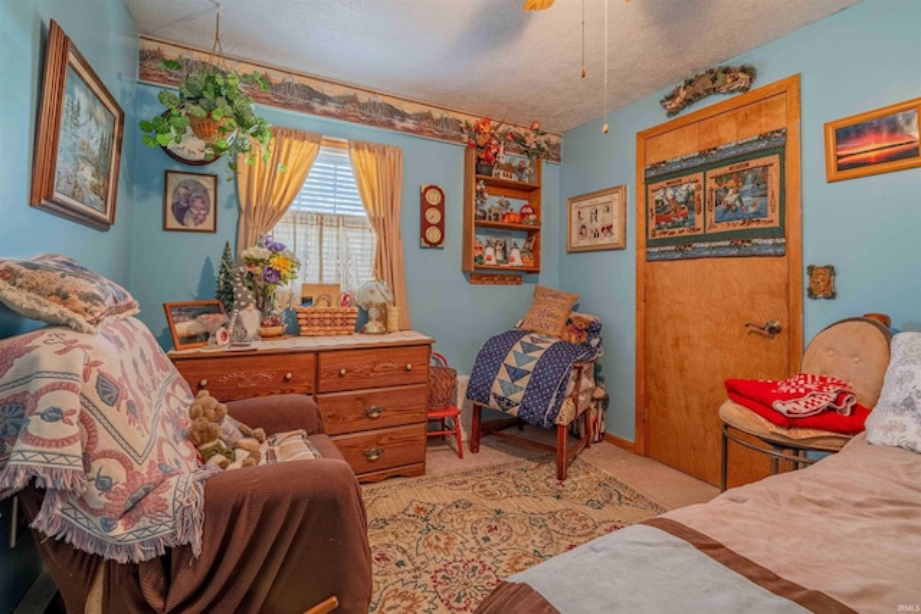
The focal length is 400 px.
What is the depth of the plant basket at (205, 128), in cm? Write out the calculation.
Edges: (189, 123), (221, 123)
Real span ≈ 16.1 cm
Span in the image = 221 - 189 = 32 px
Distance = focal length × real span / span in the image = 400 × 16.1 / 32 = 201.3 cm
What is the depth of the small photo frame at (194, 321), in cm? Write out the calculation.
Edges: (166, 319), (226, 319)
Real span ≈ 32.9 cm
Span in the image = 226 - 166 = 60 px
Distance = focal length × real span / span in the image = 400 × 32.9 / 60 = 219.3 cm
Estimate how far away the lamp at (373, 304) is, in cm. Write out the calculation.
Edges: (374, 278), (374, 333)
Real span ≈ 38.1 cm
Span in the image = 333 - 278 = 55 px
Distance = focal length × real span / span in the image = 400 × 38.1 / 55 = 277.1 cm
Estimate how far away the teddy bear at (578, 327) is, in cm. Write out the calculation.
Edges: (581, 314), (573, 343)
Real span ≈ 23.6 cm
Span in the image = √((581 - 573)² + (343 - 314)²) = 30 px
Distance = focal length × real span / span in the image = 400 × 23.6 / 30 = 314.7 cm
